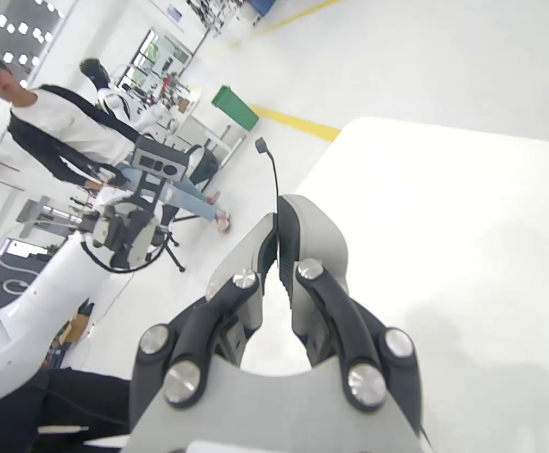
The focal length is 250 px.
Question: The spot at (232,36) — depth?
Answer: 4.84 meters

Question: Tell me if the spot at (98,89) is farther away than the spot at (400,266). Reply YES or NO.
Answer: YES

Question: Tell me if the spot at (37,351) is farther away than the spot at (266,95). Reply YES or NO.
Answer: NO

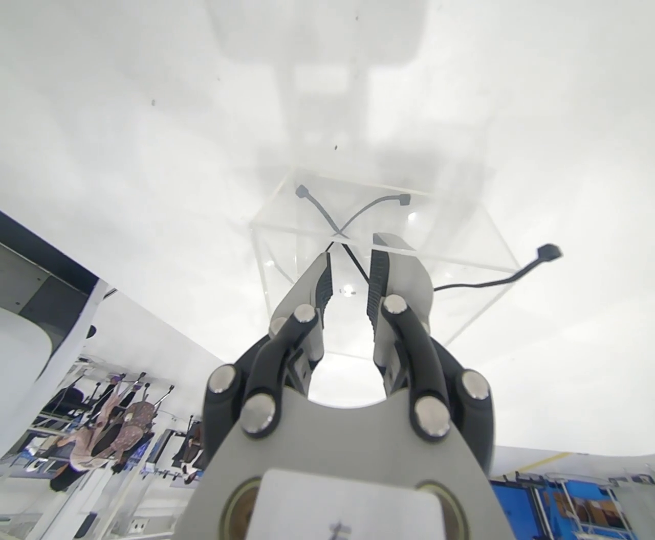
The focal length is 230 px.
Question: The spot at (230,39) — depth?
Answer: 0.08 meters

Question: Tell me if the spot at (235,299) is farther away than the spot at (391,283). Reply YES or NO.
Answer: YES

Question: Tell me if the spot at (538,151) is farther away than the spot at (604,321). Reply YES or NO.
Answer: NO

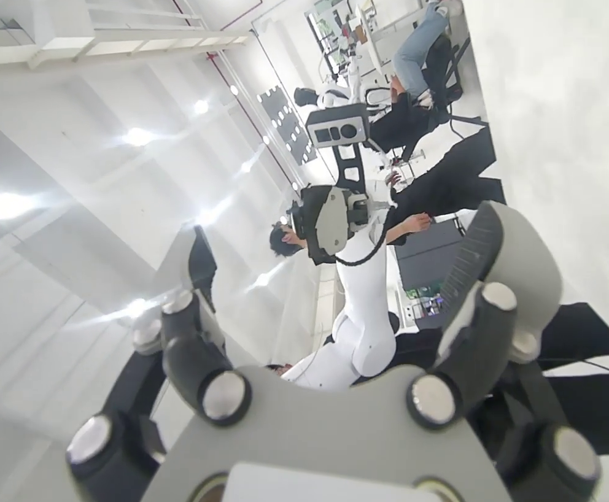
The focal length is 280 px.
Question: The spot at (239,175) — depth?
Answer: 5.80 meters

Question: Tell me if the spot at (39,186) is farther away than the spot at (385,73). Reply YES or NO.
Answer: YES

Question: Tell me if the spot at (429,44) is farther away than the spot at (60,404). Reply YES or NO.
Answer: NO

